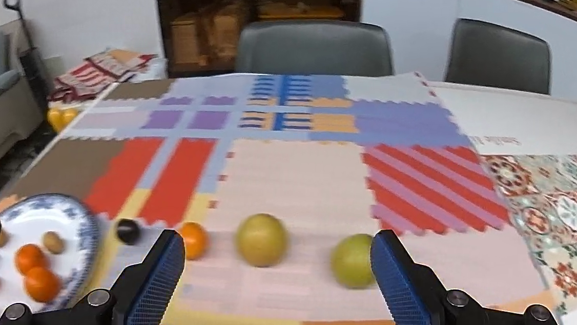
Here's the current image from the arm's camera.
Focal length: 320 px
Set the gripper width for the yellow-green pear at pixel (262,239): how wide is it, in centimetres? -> approx. 5.0 centimetres
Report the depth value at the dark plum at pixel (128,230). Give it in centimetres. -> approx. 30.1 centimetres
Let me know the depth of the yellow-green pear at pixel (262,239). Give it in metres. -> approx. 0.273 metres
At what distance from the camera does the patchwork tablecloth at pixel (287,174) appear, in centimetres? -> approx. 40.8 centimetres
